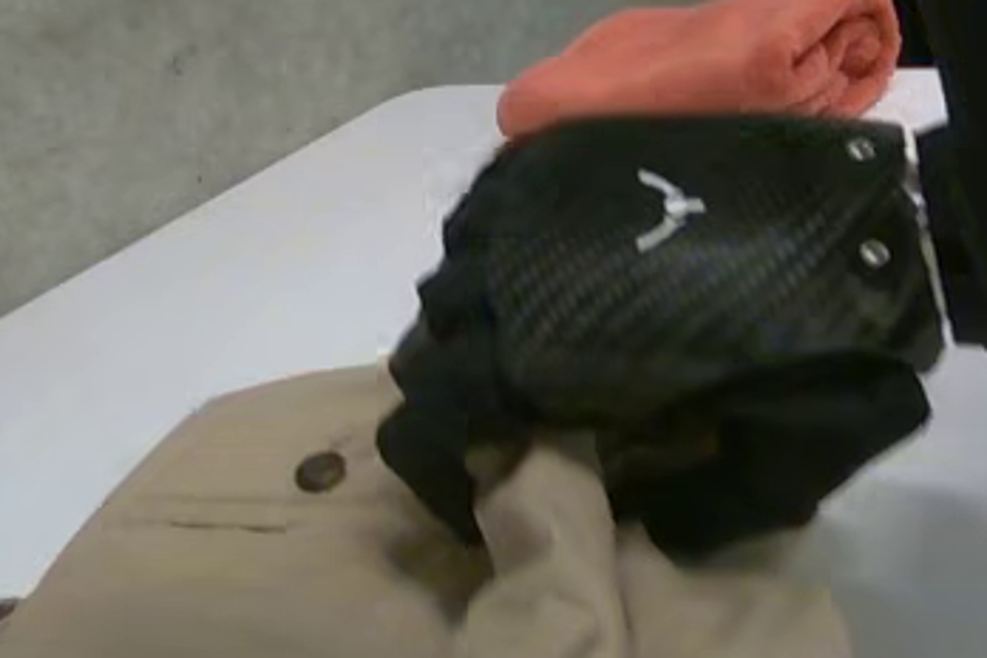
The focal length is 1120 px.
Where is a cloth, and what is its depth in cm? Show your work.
Position in the image: (812, 52)
Endpoints: (533, 67), (901, 45)
Size in the image = √((901 − 533)² + (67 − 45)²) = 369 px
Physical size ≈ 23.3 cm
Depth = focal length × physical size / size in the image = 1120 × 23.3 / 369 = 70.7 cm
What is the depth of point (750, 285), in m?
0.236
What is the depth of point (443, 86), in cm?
107.0
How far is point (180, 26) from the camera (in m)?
0.830
